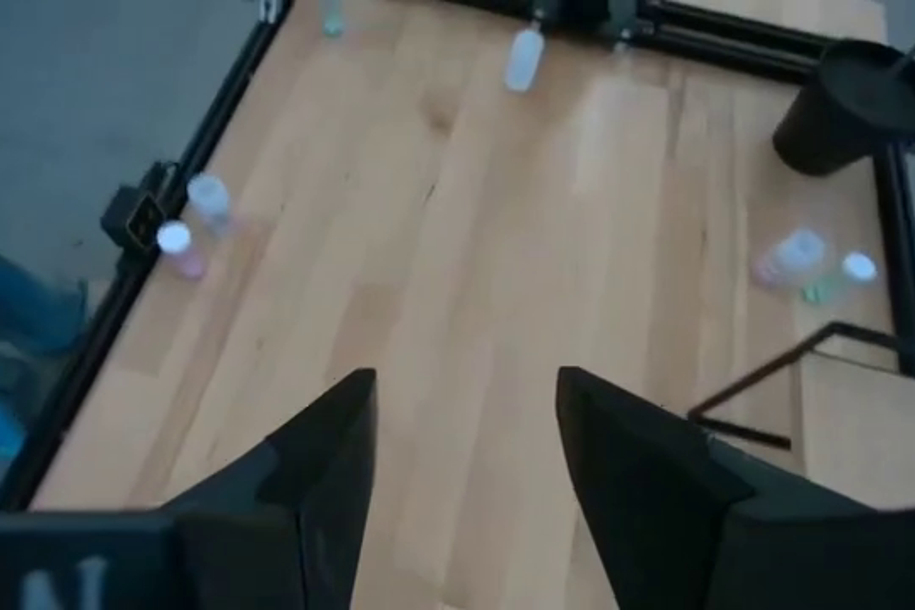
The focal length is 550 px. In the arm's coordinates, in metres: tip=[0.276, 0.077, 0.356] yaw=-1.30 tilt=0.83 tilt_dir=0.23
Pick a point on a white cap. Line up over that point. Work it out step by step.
White cap: at (173, 234)
Spot straight below the gripper: (403, 536)
Gap right in the image ~ -0.201 m
Gap up in the image ~ 0.230 m
Image right, in the arm's axes = (cos(yaw), sin(yaw)) = (cos(-1.30), sin(-1.30)) = (0.267, -0.964)
Image up, in the arm's axes = (-sin(yaw), cos(yaw)) = (0.964, 0.267)
Move = gap right * image right + gap up * image up = -0.201 * (0.267, -0.964) + 0.230 * (0.964, 0.267) = (0.168, 0.255) m
New position = tip + move = (0.276, 0.077) + (0.168, 0.255) = (0.444, 0.332) m
Distance to move = sqrt(0.168**2 + 0.255**2) = 0.305 m
Lined up to begin with (within 0.02 m)? 0.305 >= 0.02, so no
